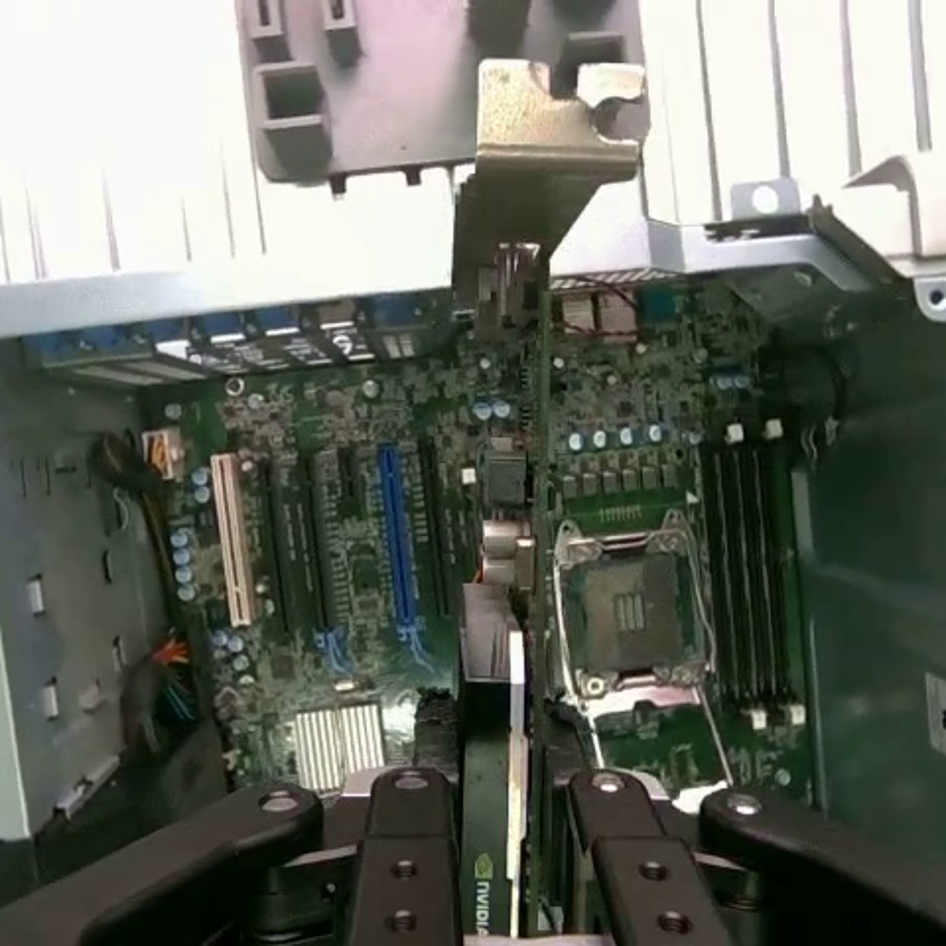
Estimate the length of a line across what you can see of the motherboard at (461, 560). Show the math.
Actual size ≈ 31.8 cm
Edge pixels: (174, 581), (791, 536)
Size in the image = √((791 - 174)² + (581 - 536)²) = 619 px
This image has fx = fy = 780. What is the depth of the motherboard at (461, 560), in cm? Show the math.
Depth = focal length · actual size / size in the image = 780 · 31.8 / 619 = 40.1 cm
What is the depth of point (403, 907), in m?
0.077
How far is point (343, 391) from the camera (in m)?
0.395
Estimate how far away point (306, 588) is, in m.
0.398
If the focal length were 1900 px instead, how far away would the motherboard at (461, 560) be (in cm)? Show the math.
Depth = focal length · actual size / size in the image = 1900 · 31.8 / 619 = 97.6 cm
